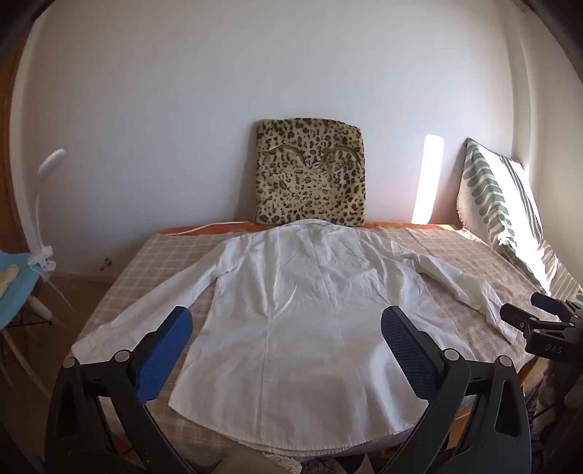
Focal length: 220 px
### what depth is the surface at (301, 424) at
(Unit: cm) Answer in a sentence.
The depth is 20.2 centimeters.

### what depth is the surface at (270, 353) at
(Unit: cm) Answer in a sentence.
The depth is 30.4 centimeters.

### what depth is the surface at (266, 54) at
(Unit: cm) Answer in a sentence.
The depth is 58.1 centimeters.

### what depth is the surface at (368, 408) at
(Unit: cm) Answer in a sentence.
The depth is 20.8 centimeters.

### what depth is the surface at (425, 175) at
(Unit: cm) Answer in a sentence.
The depth is 77.9 centimeters.

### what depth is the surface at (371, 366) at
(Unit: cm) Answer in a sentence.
The depth is 27.2 centimeters.

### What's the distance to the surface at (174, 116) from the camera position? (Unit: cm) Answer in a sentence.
I'd say 65.2 centimeters.

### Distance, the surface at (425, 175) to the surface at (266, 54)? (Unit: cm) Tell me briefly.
About 77.9 centimeters apart.

